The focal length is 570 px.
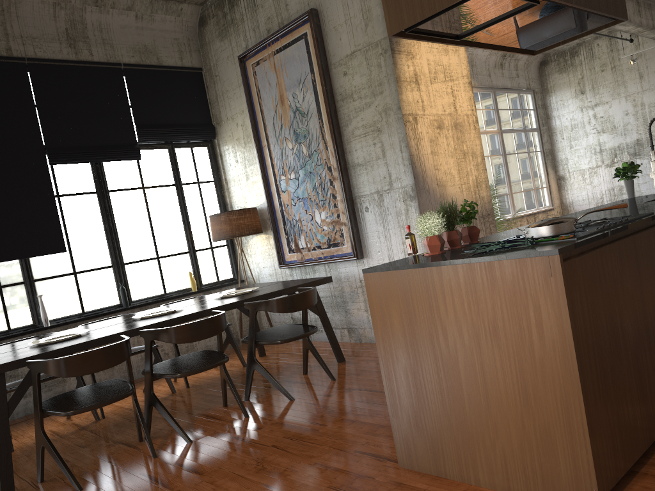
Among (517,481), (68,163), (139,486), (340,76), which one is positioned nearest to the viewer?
(517,481)

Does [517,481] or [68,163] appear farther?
[68,163]

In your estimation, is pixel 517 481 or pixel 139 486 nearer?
pixel 517 481

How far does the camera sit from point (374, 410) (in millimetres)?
4693

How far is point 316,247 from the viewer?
767 cm

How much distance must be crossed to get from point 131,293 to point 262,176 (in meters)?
2.48

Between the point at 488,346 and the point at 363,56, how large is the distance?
4632mm

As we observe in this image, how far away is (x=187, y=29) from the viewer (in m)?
8.79

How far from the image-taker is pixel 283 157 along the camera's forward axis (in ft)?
25.7

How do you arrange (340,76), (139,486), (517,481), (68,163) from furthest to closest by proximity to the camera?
(68,163), (340,76), (139,486), (517,481)

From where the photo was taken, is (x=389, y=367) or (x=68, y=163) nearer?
(x=389, y=367)

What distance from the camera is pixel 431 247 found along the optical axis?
3552mm

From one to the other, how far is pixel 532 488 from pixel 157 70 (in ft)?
25.4

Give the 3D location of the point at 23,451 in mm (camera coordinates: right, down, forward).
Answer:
(-2903, 1794, 5412)

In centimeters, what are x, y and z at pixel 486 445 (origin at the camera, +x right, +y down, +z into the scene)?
(85, 97, 302)

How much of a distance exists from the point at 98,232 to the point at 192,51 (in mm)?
3243

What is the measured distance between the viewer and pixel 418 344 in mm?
3248

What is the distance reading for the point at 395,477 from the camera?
3.41 meters

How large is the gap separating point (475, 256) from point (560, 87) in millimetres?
15117

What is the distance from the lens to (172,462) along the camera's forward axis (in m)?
4.37

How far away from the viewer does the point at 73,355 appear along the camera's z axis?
13.5 ft

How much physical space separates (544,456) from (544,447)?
0.16 feet

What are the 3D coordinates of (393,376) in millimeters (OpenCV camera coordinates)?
(398, 683, 3439)
